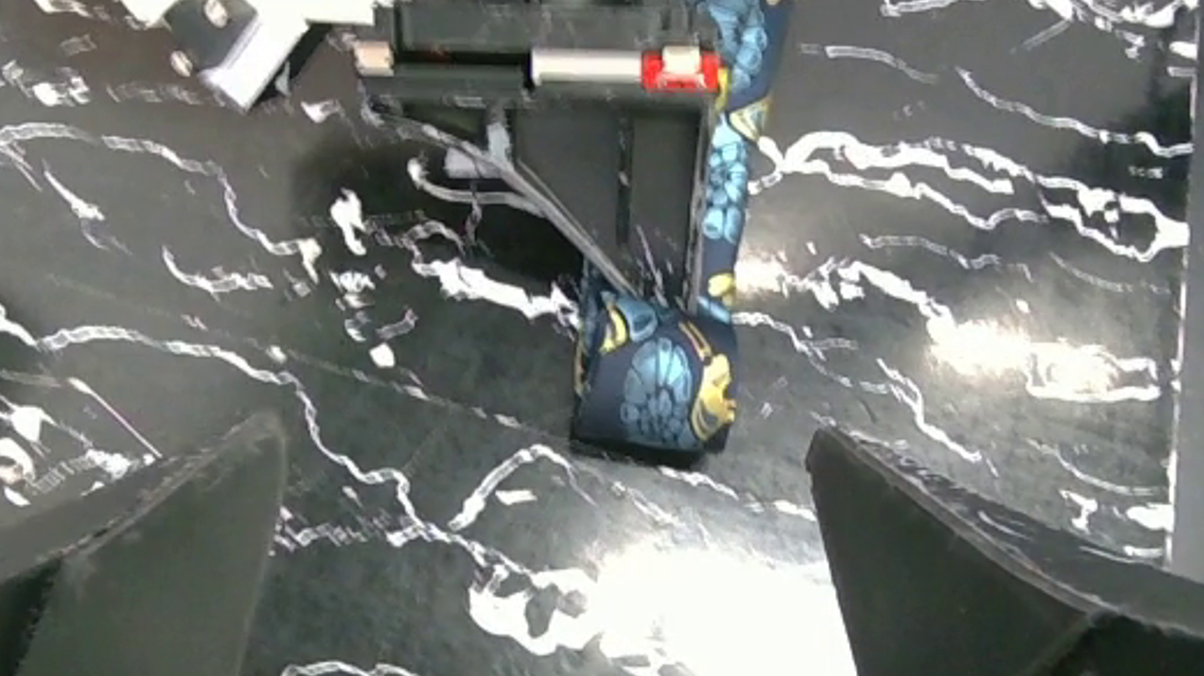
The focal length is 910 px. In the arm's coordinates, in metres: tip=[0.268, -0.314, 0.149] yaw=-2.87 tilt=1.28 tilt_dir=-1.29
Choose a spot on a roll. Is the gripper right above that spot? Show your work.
Roll: pixel (654, 376)
Where the gripper would land: (561, 574)
Error right in the picture ≈ 0.027 m
Error up in the picture ≈ 0.051 m
Picture right, in the arm's axes = (cos(yaw), sin(yaw)) = (cos(-2.87), sin(-2.87)) = (-0.963, -0.268)
Picture up, in the arm's axes = (-sin(yaw), cos(yaw)) = (0.268, -0.963)
Move = error right · picture right + error up · picture up = 0.027 · (-0.963, -0.268) + 0.051 · (0.268, -0.963) = (-0.012, -0.056) m
Goal = tip + move = (0.268, -0.314) + (-0.012, -0.056) = (0.256, -0.370) m
Distance to move = √((-0.012)² + (-0.056)²) = 0.057 m
Lined up (within 0.02 m)? 0.057 ≥ 0.02, so no
